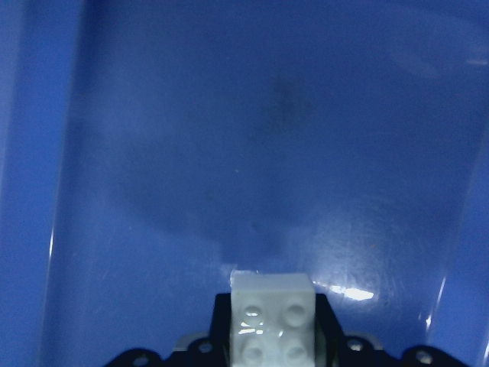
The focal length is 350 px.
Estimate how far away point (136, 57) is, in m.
0.194
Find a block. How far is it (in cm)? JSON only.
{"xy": [272, 305], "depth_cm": 13.7}
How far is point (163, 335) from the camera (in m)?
0.216
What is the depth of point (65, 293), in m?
0.213
